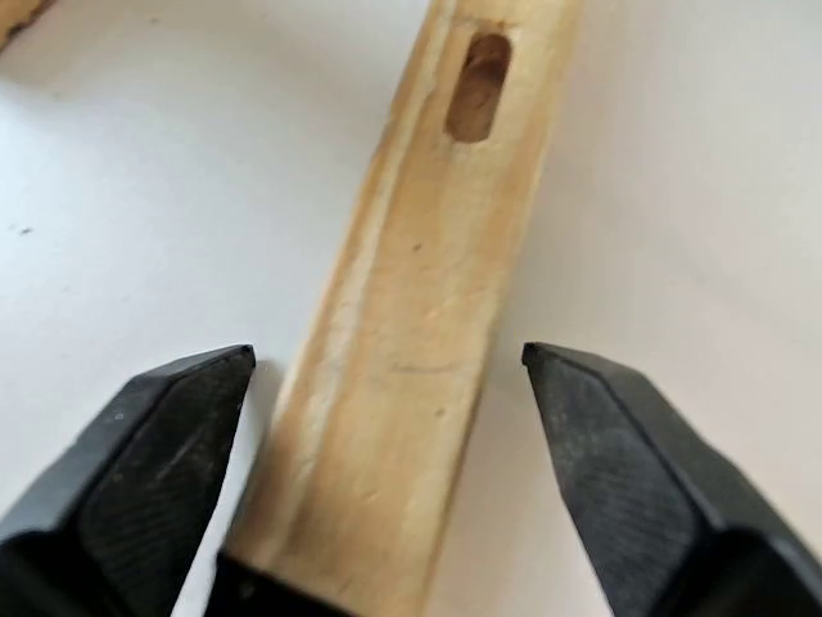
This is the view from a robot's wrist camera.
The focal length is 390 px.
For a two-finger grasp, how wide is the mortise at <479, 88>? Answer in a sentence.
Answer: It measures about 11 mm.
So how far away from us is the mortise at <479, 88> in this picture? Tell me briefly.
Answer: Roughly 97 mm.
